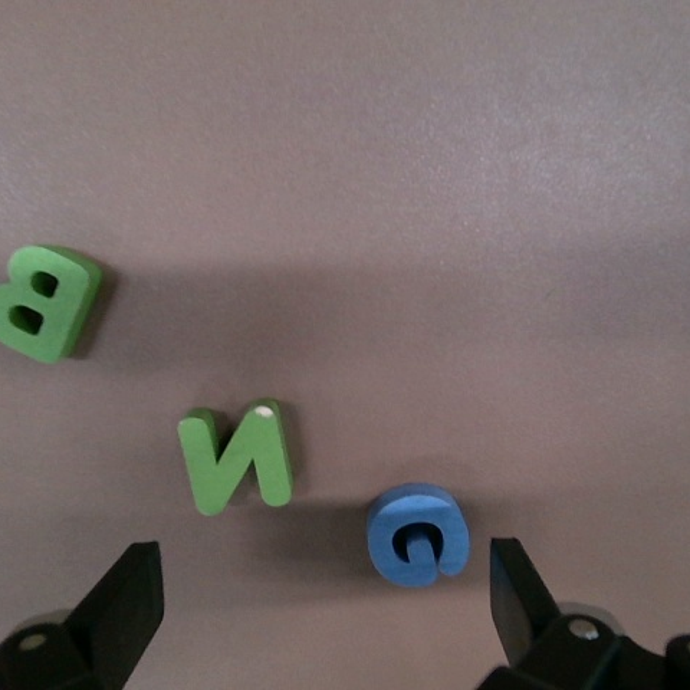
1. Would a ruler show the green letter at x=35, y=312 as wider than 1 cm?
Yes.
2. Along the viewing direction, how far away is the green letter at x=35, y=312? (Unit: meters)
I'd say 0.162 m.
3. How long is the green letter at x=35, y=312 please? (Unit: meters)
close to 0.032 m
